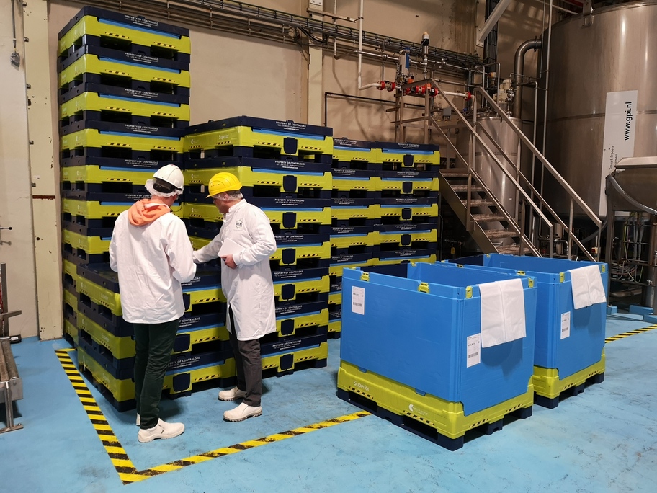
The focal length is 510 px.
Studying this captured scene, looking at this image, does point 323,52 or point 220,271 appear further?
point 323,52

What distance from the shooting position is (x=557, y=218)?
25.7ft

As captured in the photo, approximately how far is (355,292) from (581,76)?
24.2 ft

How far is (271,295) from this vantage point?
14.1 feet

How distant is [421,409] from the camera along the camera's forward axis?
3812 millimetres

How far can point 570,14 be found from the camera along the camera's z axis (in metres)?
11.9

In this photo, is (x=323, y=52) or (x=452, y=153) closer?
(x=323, y=52)

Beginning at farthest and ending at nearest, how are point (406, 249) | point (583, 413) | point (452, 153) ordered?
point (452, 153)
point (406, 249)
point (583, 413)

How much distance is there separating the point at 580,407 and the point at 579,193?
233 inches

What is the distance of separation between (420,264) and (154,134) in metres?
3.13

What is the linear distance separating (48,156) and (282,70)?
3.65 metres

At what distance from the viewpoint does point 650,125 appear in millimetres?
8594

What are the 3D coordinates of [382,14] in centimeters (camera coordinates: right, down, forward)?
(96, -415, 909)

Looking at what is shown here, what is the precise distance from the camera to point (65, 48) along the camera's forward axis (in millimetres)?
5770

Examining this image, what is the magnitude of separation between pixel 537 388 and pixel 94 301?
4.07m

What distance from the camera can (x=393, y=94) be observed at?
9.48 m

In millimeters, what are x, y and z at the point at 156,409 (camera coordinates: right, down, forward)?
(-1257, 1188, 3729)

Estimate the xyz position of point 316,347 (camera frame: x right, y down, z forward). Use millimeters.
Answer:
(-126, 1067, 5410)

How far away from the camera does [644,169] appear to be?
7699 mm

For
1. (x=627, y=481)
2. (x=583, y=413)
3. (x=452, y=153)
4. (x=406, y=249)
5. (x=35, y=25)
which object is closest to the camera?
(x=627, y=481)

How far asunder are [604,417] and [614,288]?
6491mm

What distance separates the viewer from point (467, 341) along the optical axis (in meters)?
3.60

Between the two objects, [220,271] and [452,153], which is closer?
[220,271]
